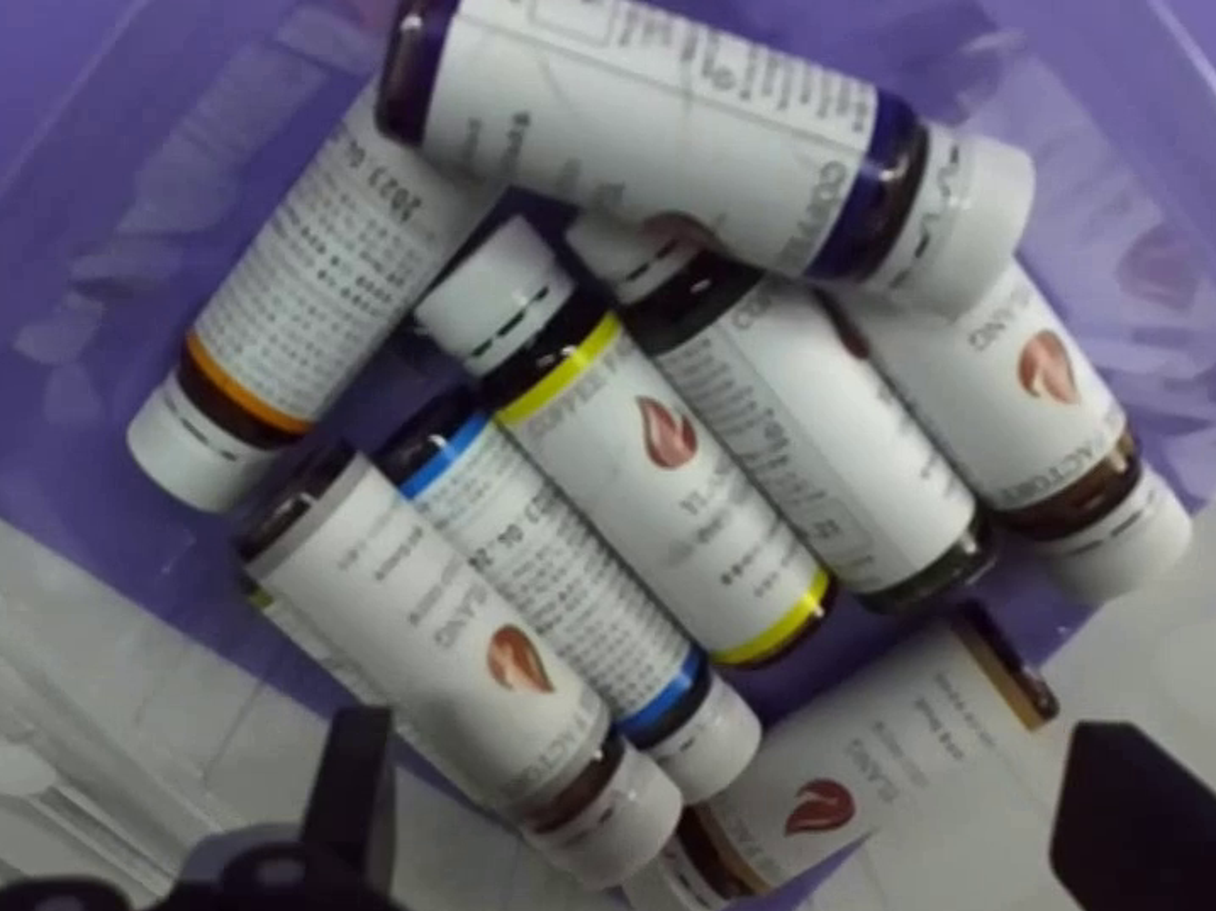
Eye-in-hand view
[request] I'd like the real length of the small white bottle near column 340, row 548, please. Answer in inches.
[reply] Maybe 3.2 in.
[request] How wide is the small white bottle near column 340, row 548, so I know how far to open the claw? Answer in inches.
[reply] Around 0.9 in across.
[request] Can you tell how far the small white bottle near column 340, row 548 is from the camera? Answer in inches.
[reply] Looks like 6.7 in.
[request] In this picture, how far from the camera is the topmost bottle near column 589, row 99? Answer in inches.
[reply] Approximately 5.6 in.
